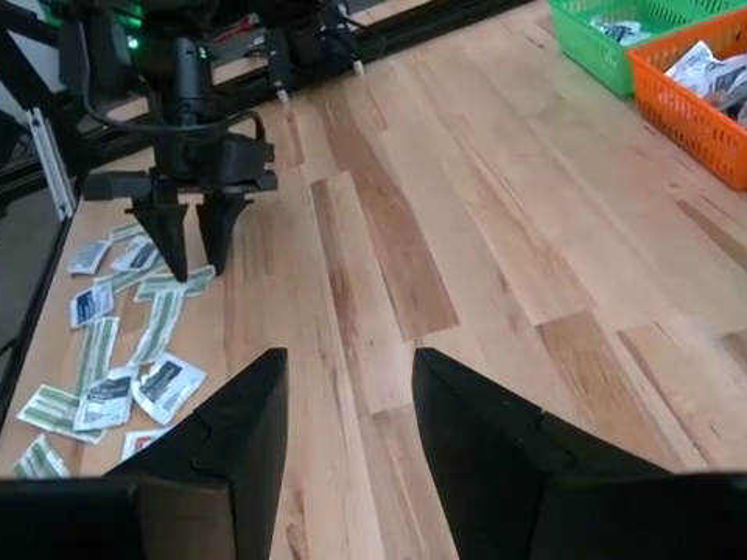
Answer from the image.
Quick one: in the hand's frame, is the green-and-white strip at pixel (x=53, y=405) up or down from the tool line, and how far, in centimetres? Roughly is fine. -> 20 cm down
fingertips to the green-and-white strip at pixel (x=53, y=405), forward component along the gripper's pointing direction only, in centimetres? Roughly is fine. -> about 27 cm
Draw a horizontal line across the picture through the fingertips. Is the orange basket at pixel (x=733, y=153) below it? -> no
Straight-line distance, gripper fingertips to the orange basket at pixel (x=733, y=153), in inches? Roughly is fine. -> about 15 in
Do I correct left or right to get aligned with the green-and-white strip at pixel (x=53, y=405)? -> left
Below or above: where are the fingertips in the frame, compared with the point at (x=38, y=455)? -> above
